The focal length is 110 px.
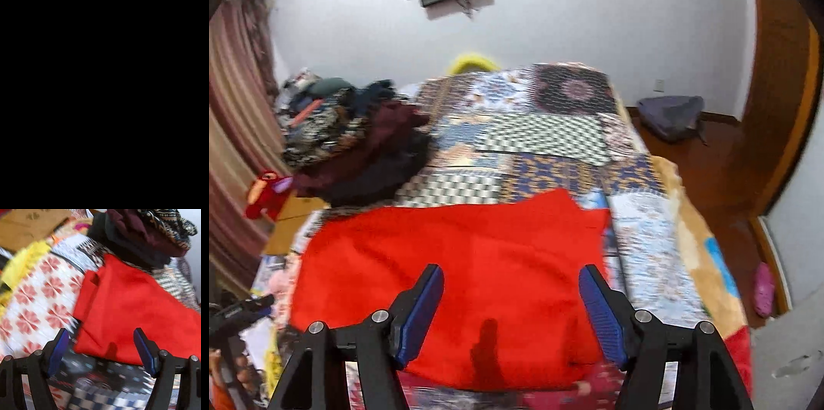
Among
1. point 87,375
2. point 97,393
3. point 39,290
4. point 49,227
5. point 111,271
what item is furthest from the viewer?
point 49,227

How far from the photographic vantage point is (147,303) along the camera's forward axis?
0.758ft

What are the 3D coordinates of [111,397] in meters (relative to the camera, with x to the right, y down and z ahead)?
(0.014, 0.117, 0.117)

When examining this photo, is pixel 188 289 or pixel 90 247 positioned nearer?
pixel 90 247

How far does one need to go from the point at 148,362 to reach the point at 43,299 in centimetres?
17.3

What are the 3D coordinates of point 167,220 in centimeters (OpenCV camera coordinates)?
(15.1, -19.5, 16.3)

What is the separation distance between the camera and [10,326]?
0.14m

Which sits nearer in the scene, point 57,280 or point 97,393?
point 97,393

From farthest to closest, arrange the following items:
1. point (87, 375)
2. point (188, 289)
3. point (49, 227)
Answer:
point (188, 289) > point (49, 227) > point (87, 375)

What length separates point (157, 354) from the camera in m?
0.07

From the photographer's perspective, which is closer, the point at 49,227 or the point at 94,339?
the point at 94,339

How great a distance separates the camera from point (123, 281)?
0.23m

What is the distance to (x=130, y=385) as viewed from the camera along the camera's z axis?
131 millimetres

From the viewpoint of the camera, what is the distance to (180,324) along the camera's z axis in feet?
0.79

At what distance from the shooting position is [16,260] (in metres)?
0.21

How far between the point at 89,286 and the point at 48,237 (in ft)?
1.17

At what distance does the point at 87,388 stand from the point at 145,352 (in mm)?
97

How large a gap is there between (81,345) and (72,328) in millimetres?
34

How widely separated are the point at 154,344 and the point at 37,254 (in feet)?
0.92

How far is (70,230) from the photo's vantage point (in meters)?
0.37

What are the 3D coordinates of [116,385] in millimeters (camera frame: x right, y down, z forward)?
(22, 106, 131)

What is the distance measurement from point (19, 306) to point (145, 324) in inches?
9.01

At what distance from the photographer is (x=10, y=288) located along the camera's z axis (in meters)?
0.20
